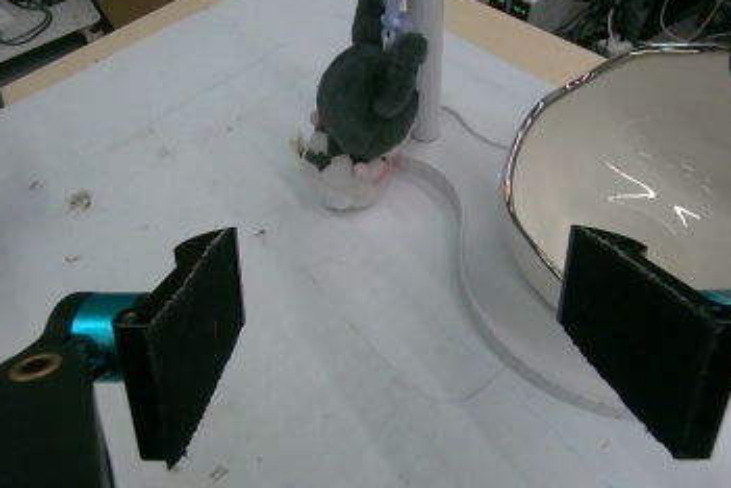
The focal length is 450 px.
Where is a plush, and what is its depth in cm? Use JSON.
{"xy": [367, 94], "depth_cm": 23.3}
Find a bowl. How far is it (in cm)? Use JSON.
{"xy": [652, 159], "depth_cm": 23.2}
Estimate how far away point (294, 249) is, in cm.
29.2
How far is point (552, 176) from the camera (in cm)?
23.7
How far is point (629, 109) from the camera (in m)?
0.221
